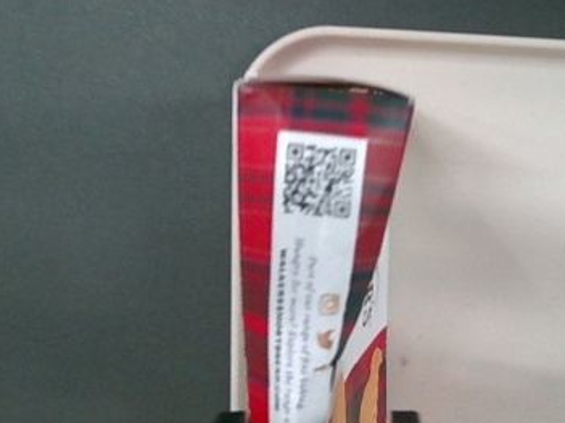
More than 200 millimetres between the camera and the surface at [298, 225]?
a: Yes
b: No
b
For my depth test, please say which of the surface at [490, 87] and the surface at [317, 110] is the farther object.
a: the surface at [317, 110]
b: the surface at [490, 87]
b
Depth difference? the surface at [554, 361] vs. the red cookie box near [319, 245].
a: 17 millimetres
b: 58 millimetres
c: 109 millimetres
d: 31 millimetres
c
Next, the distance between the surface at [298, 225] and the surface at [554, 361].
a: 82 millimetres
b: 41 millimetres
c: 165 millimetres
d: 20 millimetres
c
What's the camera depth reading for the surface at [412, 160]?
a: 49 millimetres
b: 83 millimetres
c: 141 millimetres
d: 239 millimetres
d
Could you estimate how far the surface at [123, 267] is from the camera?
a: 259 millimetres
b: 392 millimetres
a
Could you estimate how far the surface at [540, 322] is from the camera?
a: 427 millimetres
b: 244 millimetres
c: 139 millimetres
d: 79 millimetres
b
